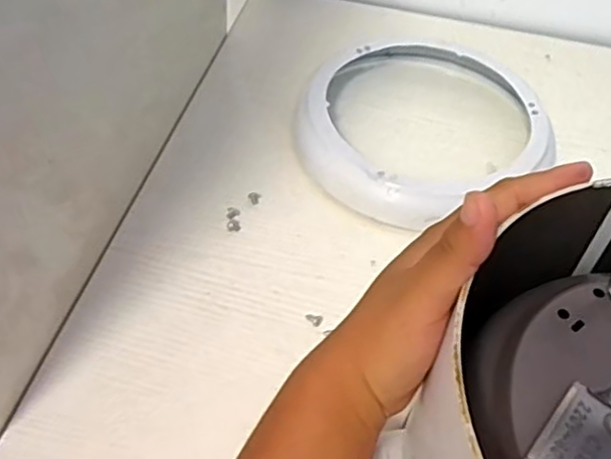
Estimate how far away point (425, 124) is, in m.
0.478
